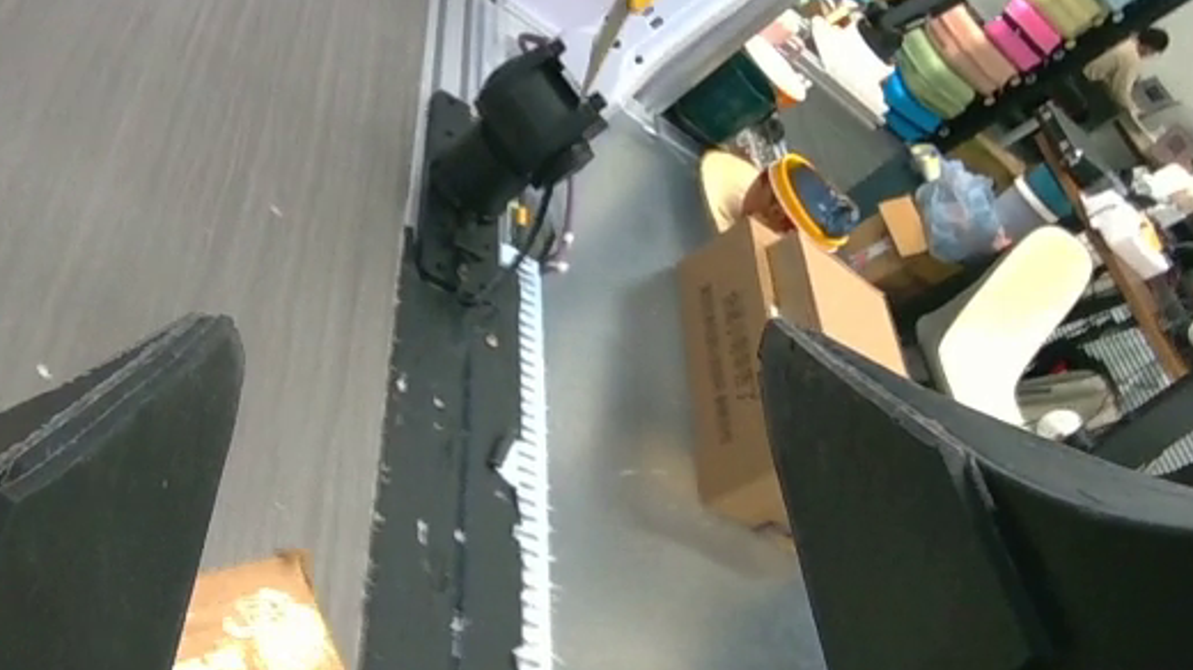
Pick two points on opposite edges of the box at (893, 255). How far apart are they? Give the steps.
Real size ≈ 36.4 cm
Endpoints: (870, 218), (917, 292)
Apparent size = √((917 - 870)² + (292 - 218)²) = 88 px
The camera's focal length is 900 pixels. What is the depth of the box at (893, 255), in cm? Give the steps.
Distance from the camera = focal length · real size / apparent size = 900 · 36.4 / 88 = 372.3 cm
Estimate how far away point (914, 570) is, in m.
0.09
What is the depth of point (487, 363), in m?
0.64
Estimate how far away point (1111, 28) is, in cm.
473.3
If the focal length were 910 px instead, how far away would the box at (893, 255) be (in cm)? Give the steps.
Distance from the camera = focal length · real size / apparent size = 910 · 36.4 / 88 = 376.4 cm
